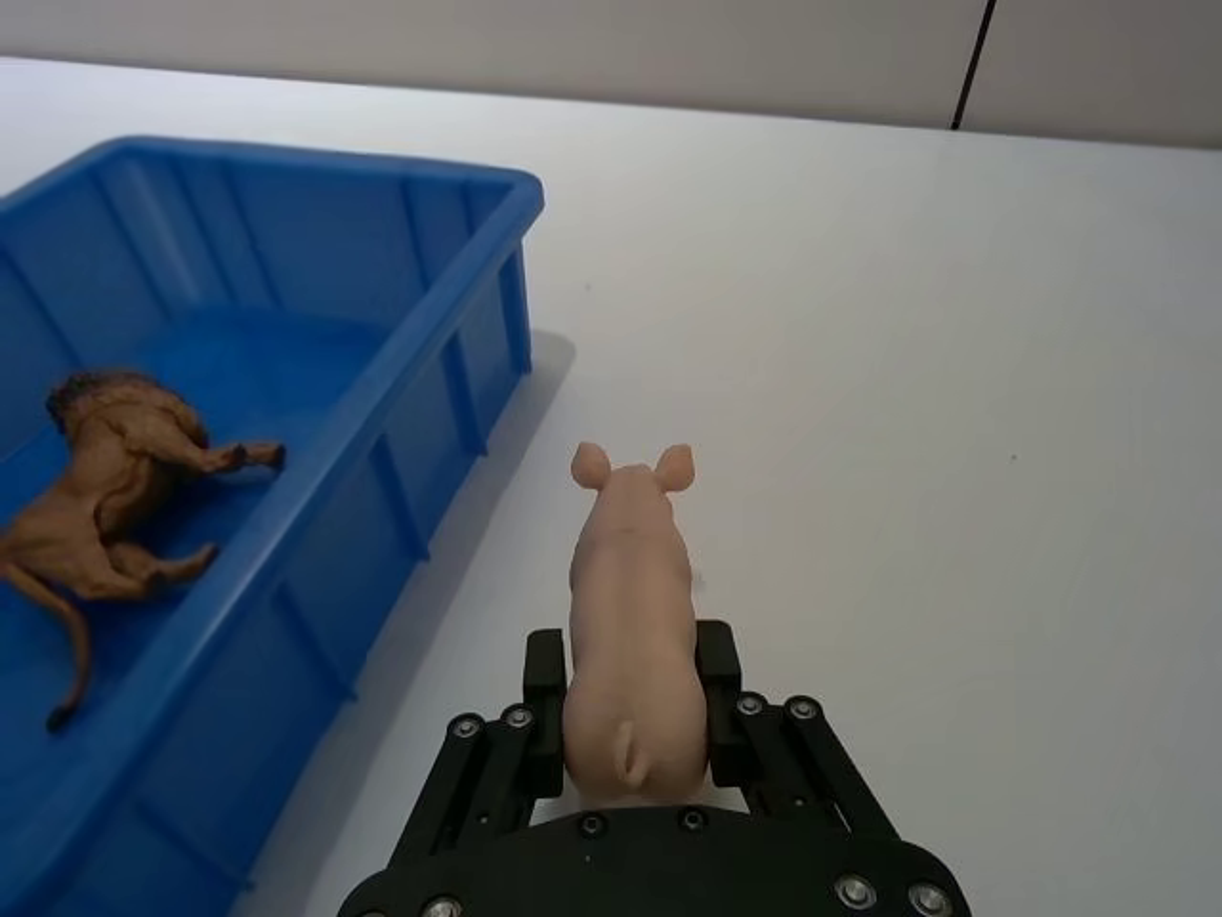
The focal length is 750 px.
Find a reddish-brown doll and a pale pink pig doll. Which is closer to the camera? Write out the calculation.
Reddish-brown doll: pixel (107, 488), depth ≈ 21.7 cm
Pale pink pig doll: pixel (631, 610), depth ≈ 15.7 cm
Comparison: 15.7 < 21.7
Closer: pale pink pig doll
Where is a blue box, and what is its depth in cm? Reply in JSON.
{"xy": [327, 165], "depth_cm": 27.2}
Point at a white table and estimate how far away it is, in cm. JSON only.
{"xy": [915, 383], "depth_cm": 29.0}
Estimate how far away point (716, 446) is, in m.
0.270
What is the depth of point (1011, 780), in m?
0.185
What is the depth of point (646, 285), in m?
0.342
